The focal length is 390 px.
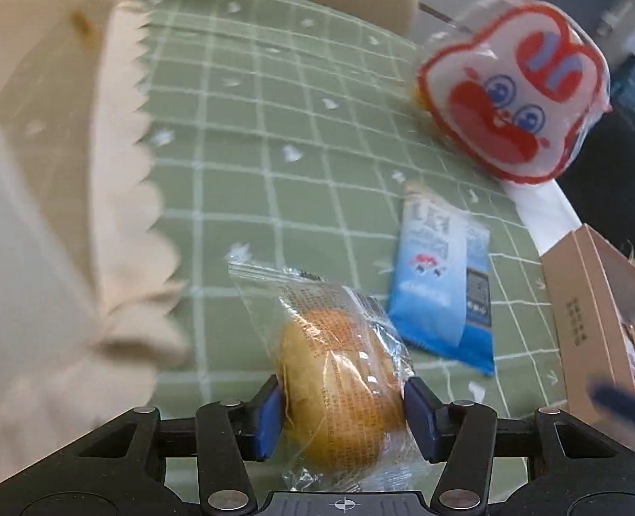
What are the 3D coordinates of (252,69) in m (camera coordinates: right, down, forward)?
(-0.067, -0.190, 0.360)

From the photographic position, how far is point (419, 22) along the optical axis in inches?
46.56

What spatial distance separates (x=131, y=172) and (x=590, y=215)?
2289 mm

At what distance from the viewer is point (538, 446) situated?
0.072 m

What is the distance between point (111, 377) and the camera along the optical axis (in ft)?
0.515

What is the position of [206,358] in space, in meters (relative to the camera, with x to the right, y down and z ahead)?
(-0.056, 0.049, 0.185)

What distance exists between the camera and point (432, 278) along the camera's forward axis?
268 millimetres

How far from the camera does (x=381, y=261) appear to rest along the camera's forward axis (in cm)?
27.4

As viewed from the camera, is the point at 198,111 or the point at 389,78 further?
the point at 389,78

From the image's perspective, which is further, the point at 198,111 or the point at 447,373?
the point at 198,111

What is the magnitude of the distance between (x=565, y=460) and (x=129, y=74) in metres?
0.369

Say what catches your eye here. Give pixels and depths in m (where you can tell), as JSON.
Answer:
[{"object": "green checked tablecloth", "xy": [258, 124], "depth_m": 0.311}, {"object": "clear wrapper", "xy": [340, 407]}, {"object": "blue snack pack", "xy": [442, 291], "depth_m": 0.263}, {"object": "pink box", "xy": [589, 312], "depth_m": 0.288}]

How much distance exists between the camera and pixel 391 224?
0.990 feet

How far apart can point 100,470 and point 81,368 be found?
108mm

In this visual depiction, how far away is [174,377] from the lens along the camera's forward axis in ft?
0.569

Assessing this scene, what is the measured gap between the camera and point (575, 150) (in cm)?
39.0

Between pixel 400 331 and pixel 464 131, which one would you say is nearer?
pixel 400 331

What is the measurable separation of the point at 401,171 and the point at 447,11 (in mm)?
1196
